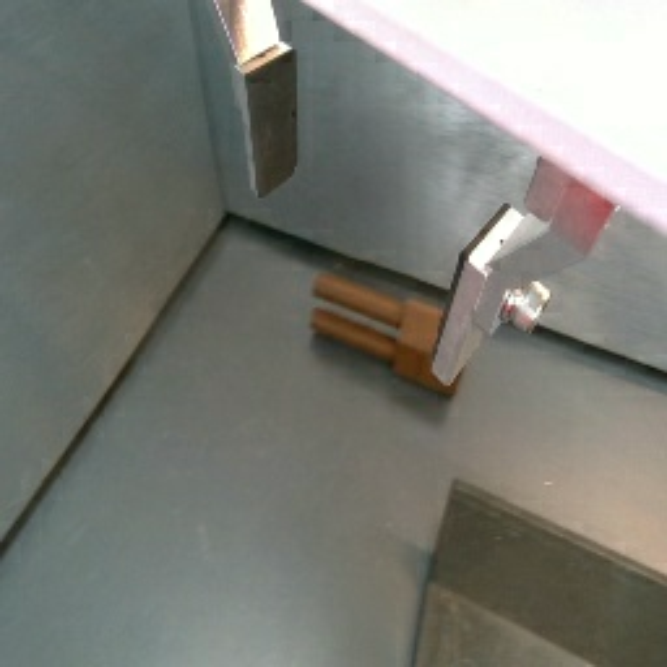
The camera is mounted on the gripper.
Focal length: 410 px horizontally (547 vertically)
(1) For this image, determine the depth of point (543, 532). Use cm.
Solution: 18.3 cm from the camera.
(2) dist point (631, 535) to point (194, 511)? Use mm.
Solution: Roughly 237 mm.
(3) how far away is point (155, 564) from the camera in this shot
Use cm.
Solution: That's 21.0 cm.
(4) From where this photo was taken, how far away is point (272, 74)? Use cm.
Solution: About 15.1 cm.
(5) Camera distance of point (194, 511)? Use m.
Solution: It's roughly 0.223 m from the lens.
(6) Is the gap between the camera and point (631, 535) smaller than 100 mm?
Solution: nope
